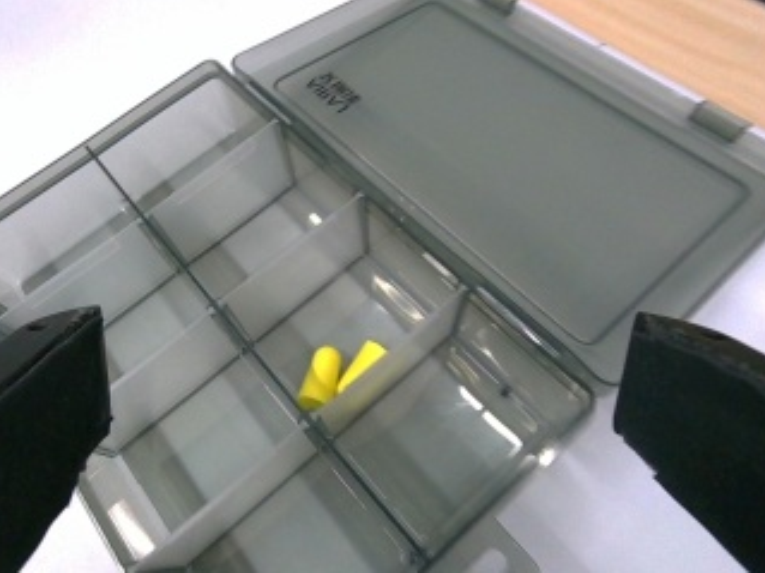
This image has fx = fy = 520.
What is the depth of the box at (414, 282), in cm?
20.9
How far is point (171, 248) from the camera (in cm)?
20.9
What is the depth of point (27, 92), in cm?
29.2
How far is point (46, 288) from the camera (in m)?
0.183
